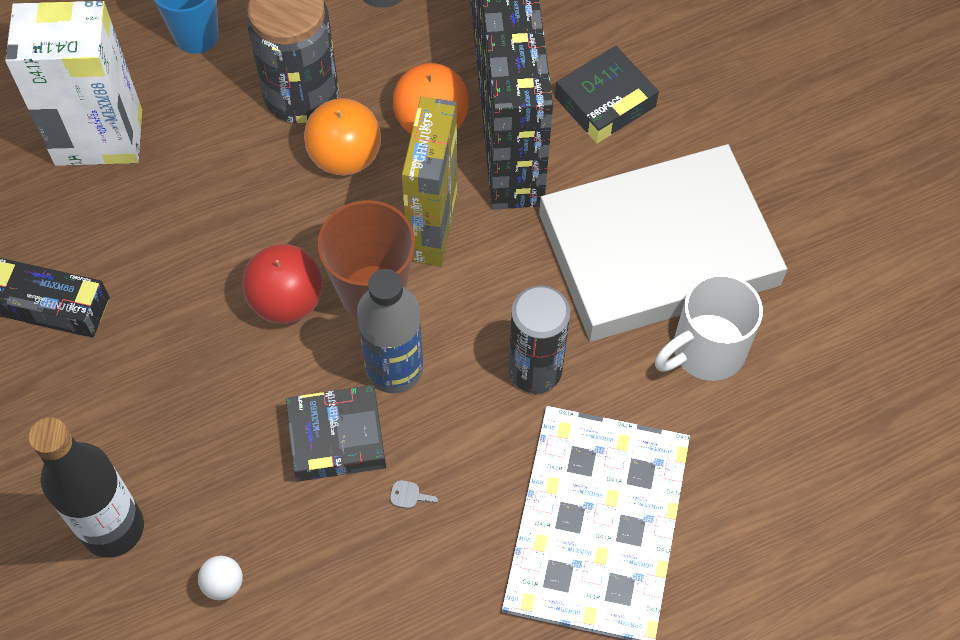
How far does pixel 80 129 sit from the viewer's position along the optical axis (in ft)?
4.869

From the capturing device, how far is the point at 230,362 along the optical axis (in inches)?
56.86

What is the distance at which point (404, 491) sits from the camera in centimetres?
138.3

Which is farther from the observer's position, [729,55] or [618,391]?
[729,55]

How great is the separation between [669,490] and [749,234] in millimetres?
278

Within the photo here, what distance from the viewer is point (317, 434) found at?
54.41 inches

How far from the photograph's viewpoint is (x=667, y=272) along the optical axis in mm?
1449

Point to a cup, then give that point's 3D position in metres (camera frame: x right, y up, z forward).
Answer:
(364, 247), at (-0.115, 0.072, 1.460)

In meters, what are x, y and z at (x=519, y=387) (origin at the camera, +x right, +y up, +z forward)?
(0.038, -0.066, 1.427)

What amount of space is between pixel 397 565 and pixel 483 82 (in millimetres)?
498

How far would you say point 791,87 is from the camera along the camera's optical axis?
5.227 ft

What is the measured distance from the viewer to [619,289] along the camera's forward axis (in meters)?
1.440

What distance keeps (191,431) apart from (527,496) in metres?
0.329

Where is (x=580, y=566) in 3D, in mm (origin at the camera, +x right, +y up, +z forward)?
(92, -226, 1344)

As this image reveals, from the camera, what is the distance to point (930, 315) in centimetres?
147.2

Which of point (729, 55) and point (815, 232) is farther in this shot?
point (729, 55)

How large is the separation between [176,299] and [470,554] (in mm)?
397

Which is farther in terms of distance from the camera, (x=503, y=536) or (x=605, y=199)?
(x=605, y=199)
